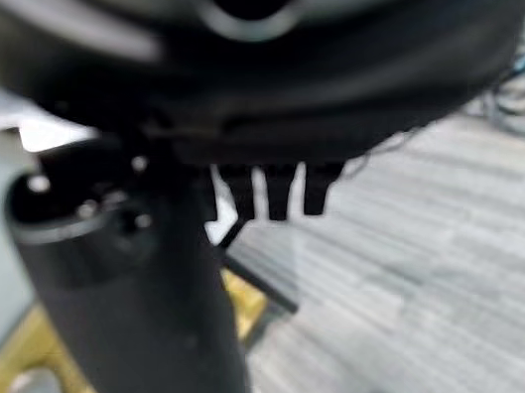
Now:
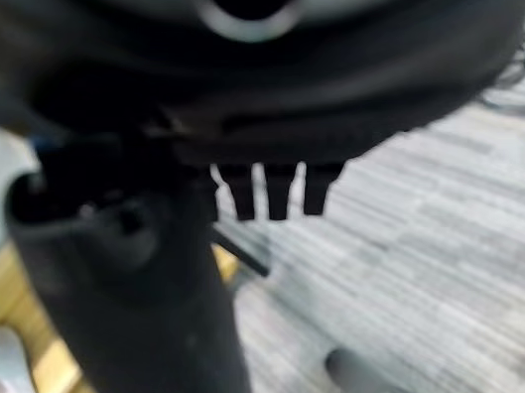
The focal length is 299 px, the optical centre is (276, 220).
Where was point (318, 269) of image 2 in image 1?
[348, 304]
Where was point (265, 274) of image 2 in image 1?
[294, 310]
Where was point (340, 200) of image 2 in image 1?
[369, 234]
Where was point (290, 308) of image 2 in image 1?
[321, 346]
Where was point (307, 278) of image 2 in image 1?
[337, 314]
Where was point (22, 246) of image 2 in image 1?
on the gripper
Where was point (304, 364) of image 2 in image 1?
out of view
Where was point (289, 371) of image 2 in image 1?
out of view
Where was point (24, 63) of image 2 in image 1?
on the gripper
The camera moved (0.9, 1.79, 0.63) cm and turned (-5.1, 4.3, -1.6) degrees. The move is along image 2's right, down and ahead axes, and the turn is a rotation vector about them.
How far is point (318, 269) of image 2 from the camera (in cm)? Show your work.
Same point in image 1: (348, 304)
Lens distortion: small
With the camera's turn undone = (348, 304) rotated by (5.1, -4.3, 1.6) degrees = (321, 276)
Disparity in y = 276 - 269 = 7 px, too small to triangulate
Depth ~ 64.1 cm
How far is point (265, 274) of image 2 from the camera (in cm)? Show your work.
Same point in image 1: (294, 310)
Lens distortion: small
With the camera's turn undone = (294, 310) rotated by (5.1, -4.3, 1.6) degrees = (269, 282)
Disparity in y = 282 - 274 = 8 px, too small to triangulate
Depth ~ 68.8 cm
